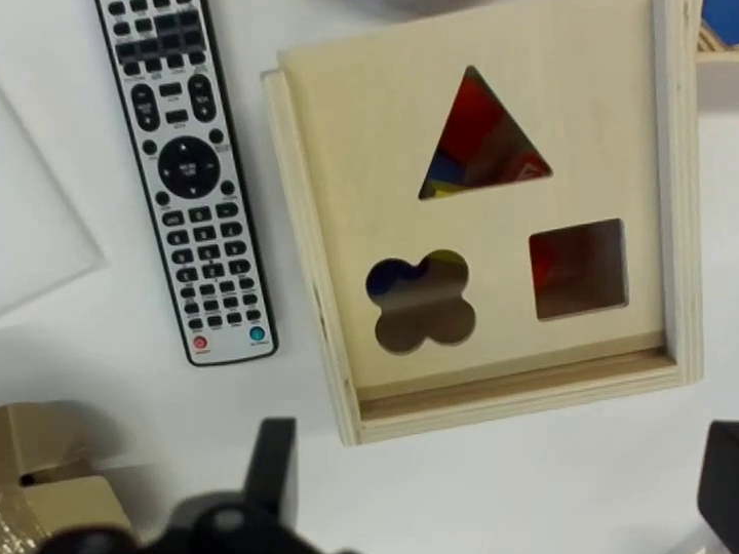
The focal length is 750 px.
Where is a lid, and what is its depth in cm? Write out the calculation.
Location: (498, 226)
Endpoints: (298, 248), (697, 175)
Size in the image = √((697 - 298)² + (248 - 175)²) = 406 px
Real size ≈ 14.0 cm
Distance = focal length · real size / size in the image = 750 · 14.0 / 406 = 25.9 cm
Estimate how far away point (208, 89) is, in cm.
35.6
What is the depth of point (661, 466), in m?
0.463
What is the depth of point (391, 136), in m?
0.261
